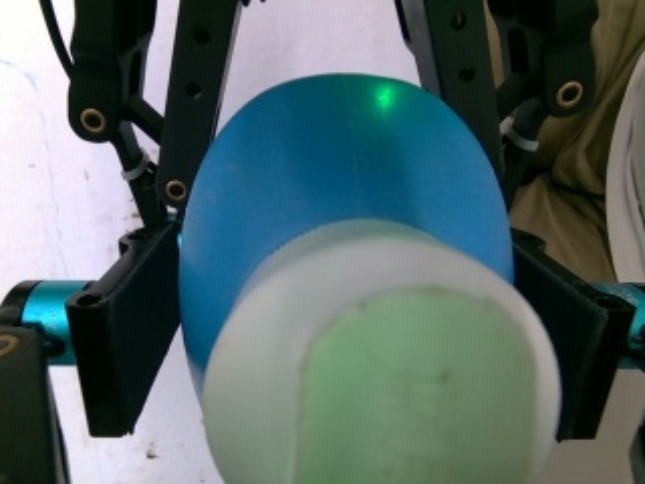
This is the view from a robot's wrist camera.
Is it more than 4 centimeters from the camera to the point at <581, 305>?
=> yes
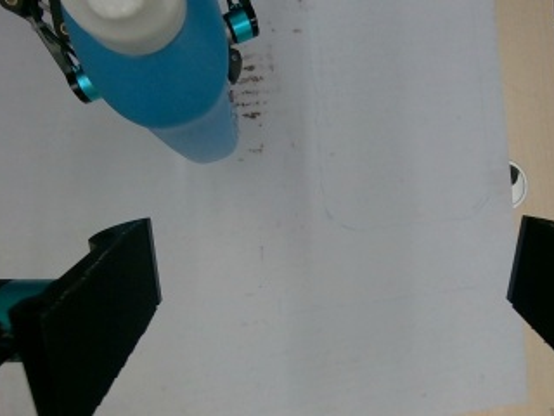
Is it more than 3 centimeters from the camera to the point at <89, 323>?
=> yes
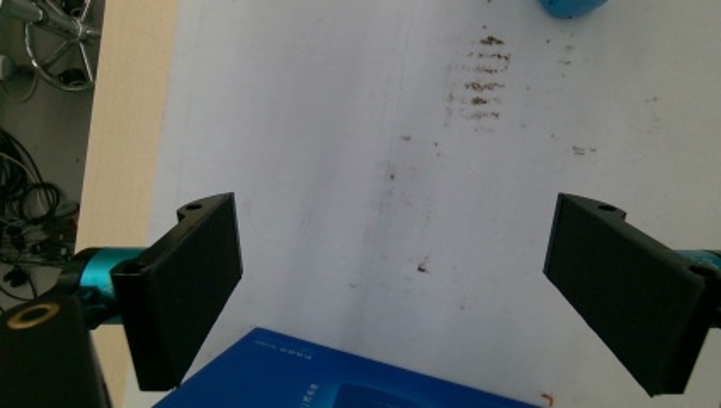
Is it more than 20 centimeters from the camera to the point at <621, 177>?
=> yes
